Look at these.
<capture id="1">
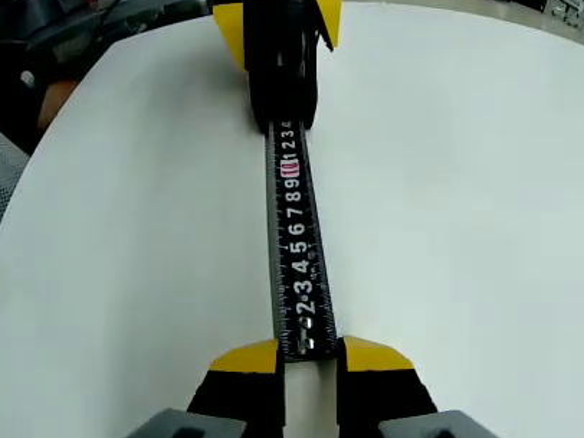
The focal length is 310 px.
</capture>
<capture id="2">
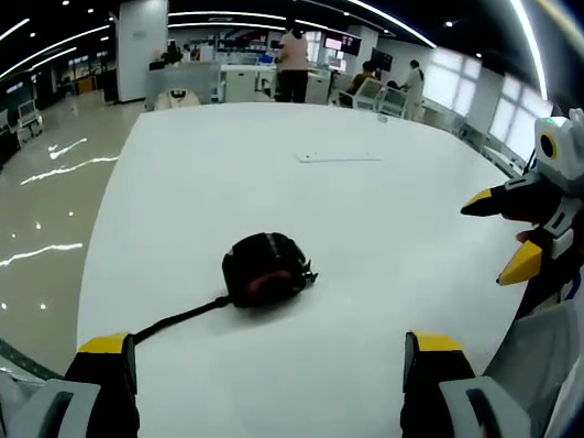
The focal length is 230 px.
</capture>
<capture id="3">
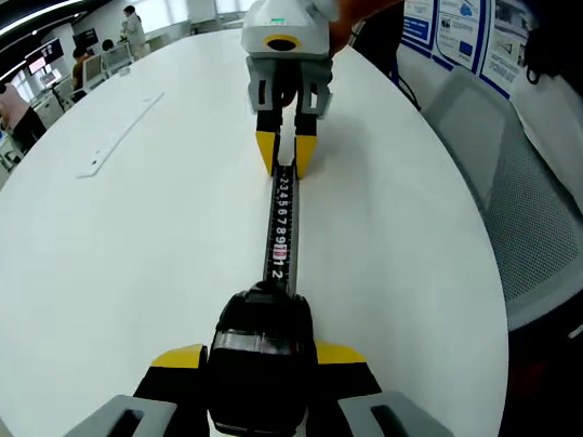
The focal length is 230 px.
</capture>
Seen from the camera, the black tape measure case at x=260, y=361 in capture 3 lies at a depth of 8 centimeters.
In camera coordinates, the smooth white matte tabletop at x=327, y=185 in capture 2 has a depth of 49 centimeters.
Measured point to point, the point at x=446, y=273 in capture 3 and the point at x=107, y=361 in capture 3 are 34 centimeters apart.
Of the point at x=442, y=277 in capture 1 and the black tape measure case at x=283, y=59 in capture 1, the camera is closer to the point at x=442, y=277 in capture 1.
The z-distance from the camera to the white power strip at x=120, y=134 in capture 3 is 33 centimeters.
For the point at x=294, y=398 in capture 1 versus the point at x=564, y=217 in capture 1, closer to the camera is the point at x=294, y=398 in capture 1.
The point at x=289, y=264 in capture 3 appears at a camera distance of 19 centimeters.
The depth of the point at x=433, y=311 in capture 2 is 28 centimeters.
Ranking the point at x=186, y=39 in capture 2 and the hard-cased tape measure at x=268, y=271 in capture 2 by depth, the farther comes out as the point at x=186, y=39 in capture 2.
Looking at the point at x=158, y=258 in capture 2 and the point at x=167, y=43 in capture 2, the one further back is the point at x=167, y=43 in capture 2.
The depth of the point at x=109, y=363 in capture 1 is 13 centimeters.
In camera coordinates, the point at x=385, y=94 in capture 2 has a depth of 309 centimeters.
